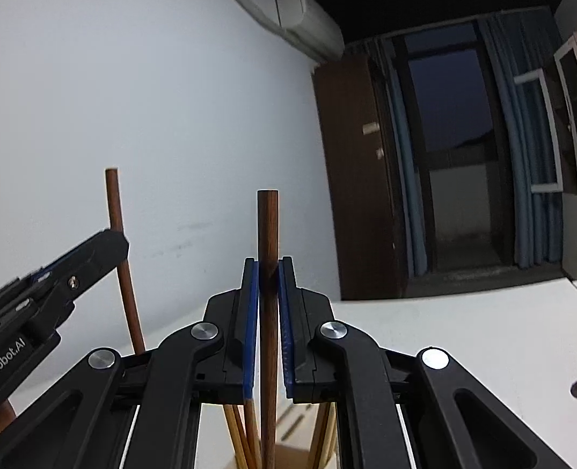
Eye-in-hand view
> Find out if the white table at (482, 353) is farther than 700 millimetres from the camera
No
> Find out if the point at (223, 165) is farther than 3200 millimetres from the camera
No
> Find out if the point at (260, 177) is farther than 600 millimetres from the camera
Yes
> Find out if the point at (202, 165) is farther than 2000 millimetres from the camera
No
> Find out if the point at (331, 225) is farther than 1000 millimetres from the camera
Yes
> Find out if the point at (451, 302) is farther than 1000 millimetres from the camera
No
